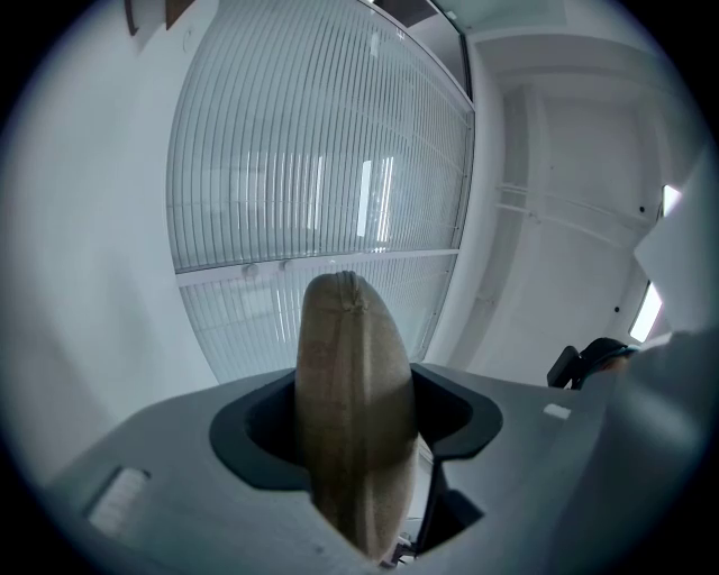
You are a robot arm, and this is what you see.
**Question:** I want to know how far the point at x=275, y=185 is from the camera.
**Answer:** about 38.2cm

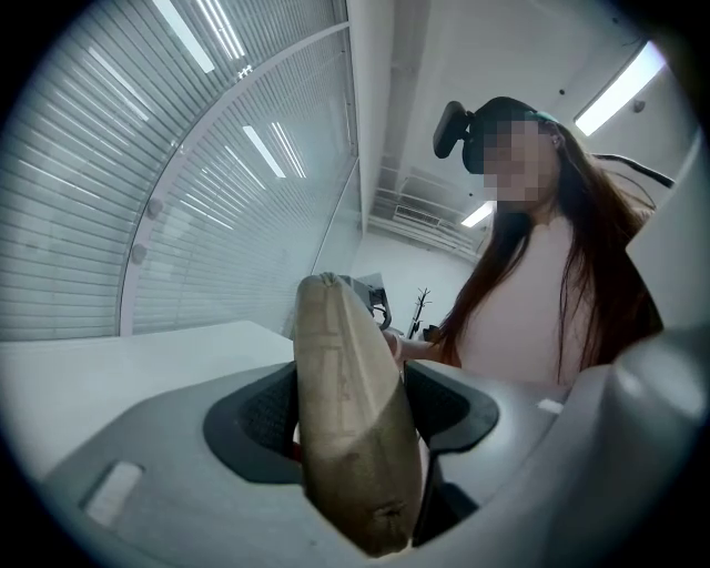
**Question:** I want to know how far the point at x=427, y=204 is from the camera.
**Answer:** about 334.6cm

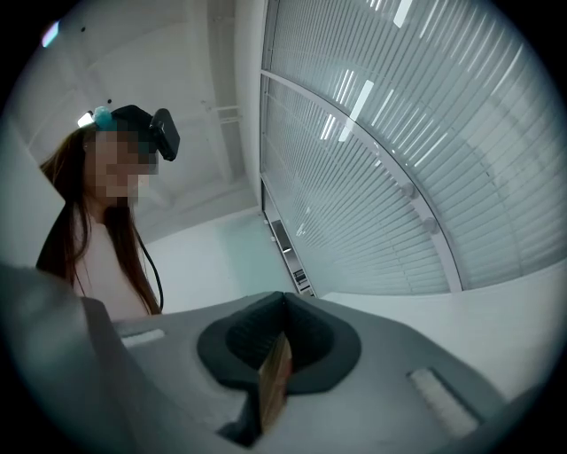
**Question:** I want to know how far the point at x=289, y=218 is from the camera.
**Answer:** about 127.9cm

